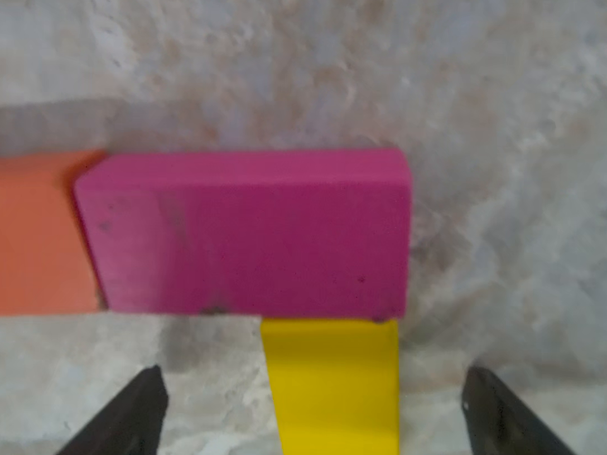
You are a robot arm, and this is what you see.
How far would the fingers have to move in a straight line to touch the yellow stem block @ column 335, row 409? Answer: I estimate 0.5 cm.
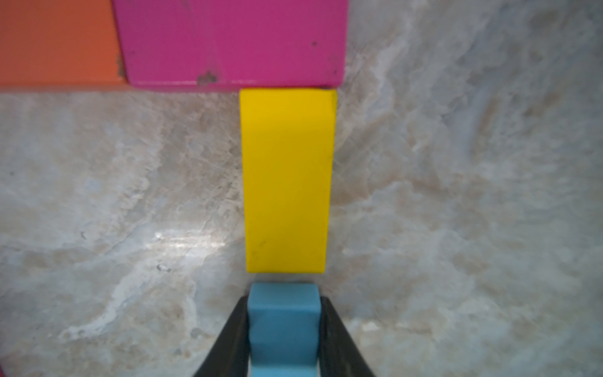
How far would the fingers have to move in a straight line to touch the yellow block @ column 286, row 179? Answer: I estimate 6.0 cm.
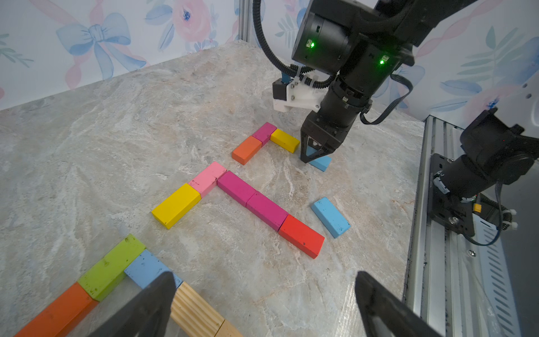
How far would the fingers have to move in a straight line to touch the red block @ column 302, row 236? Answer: I estimate 18.1 cm.
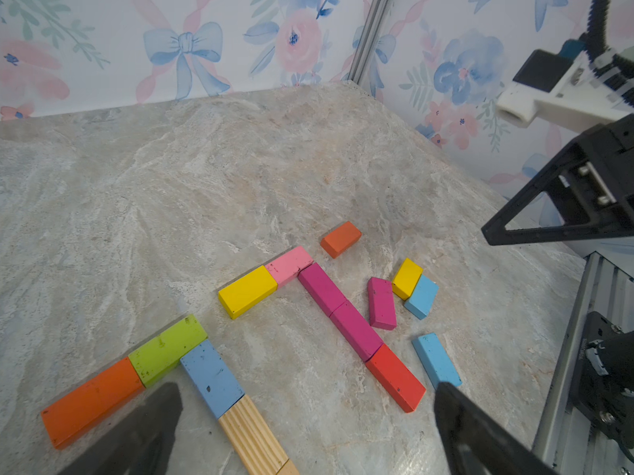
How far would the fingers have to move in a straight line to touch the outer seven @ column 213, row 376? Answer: I estimate 18.1 cm.
